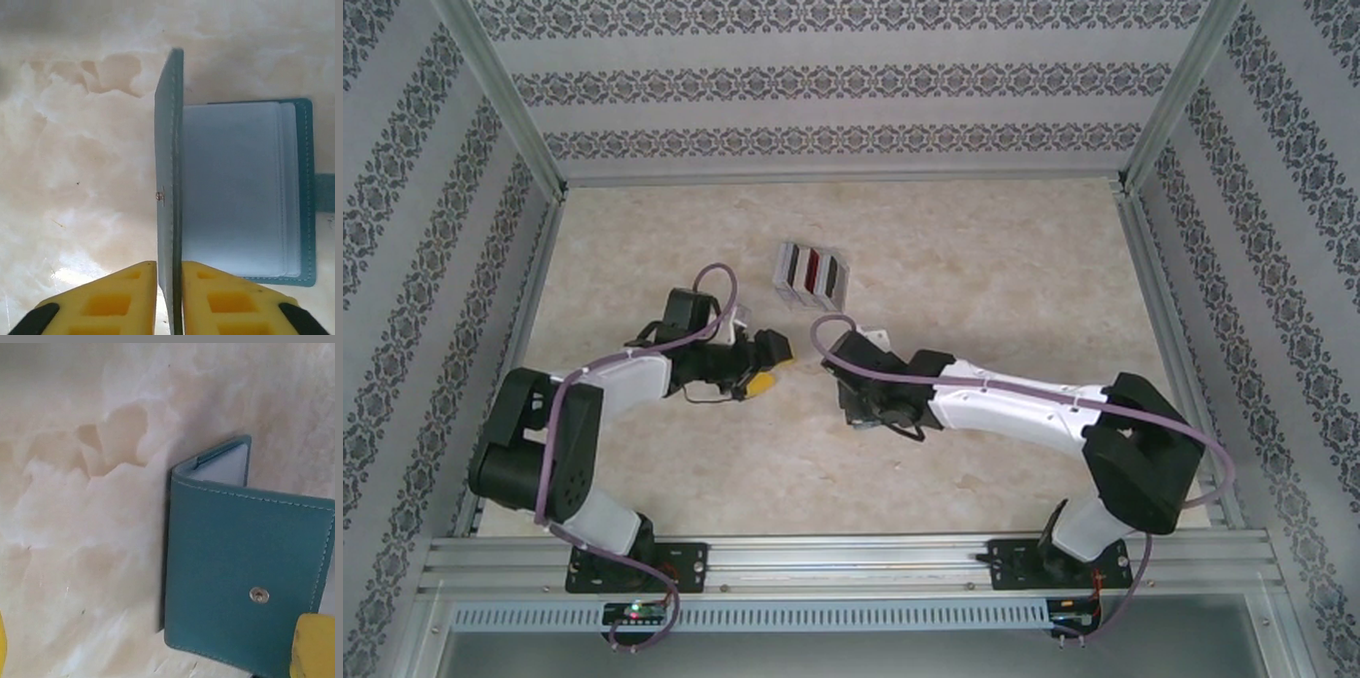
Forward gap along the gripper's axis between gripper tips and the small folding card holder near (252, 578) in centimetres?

8.2 cm.

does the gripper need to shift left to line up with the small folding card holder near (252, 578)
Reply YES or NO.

NO.

